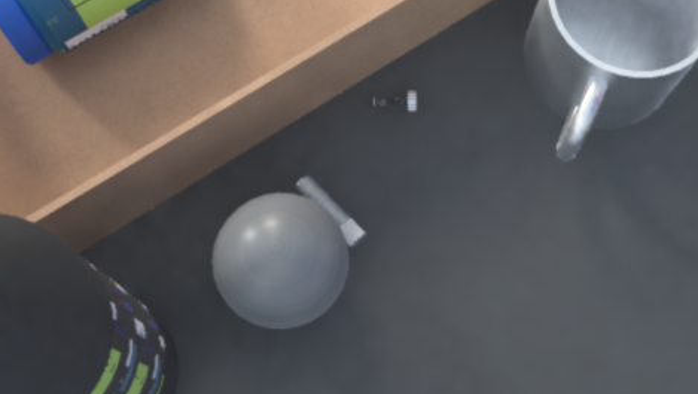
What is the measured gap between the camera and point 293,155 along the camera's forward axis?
57.9 centimetres

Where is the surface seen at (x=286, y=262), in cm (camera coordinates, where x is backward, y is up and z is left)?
(-49.7, -3.0, 2.9)

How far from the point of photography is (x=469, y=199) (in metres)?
0.571

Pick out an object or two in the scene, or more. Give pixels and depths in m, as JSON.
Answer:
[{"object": "battery", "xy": [322, 197], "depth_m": 0.562}, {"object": "mug", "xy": [622, 21], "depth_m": 0.593}]

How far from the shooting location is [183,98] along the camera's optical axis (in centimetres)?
58.4

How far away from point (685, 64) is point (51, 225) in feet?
1.023

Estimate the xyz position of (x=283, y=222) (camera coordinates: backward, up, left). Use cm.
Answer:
(-50.3, -1.2, 3.1)

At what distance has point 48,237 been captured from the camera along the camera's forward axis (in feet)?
1.227

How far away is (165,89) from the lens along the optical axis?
1.921 ft

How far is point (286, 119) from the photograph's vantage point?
574mm

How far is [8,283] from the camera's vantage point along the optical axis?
337 mm

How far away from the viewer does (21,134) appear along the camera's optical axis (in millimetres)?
580
